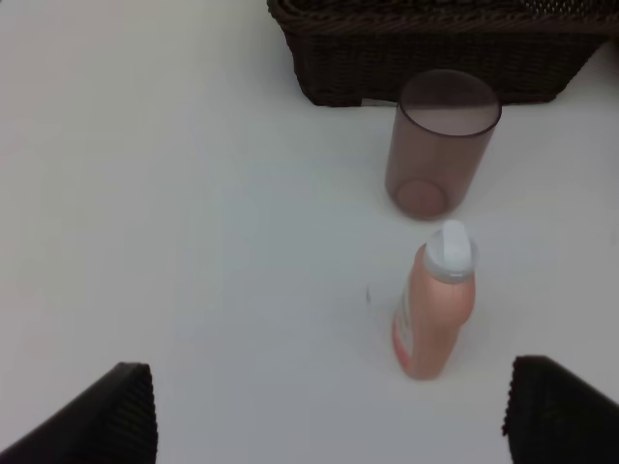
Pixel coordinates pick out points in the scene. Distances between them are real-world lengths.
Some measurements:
Measured point to point, pixel (172, 437) and pixel (449, 35) are 0.349 meters apart.
The image puts pixel (216, 30) at a depth of 0.588 meters.
The vector from pixel (221, 113) to pixel (216, 30) has a length of 0.116 meters.
From the viewpoint of this photo, pixel (221, 113) is 0.524 meters away.
Pixel (374, 27) is at a depth of 0.435 meters.
Measured point to point, pixel (332, 115) and pixel (75, 219) are 0.233 meters apart.
The extra depth of pixel (332, 115) over pixel (172, 437) is 0.163 meters.
In camera coordinates, pixel (449, 35) has a depth of 0.453 meters.
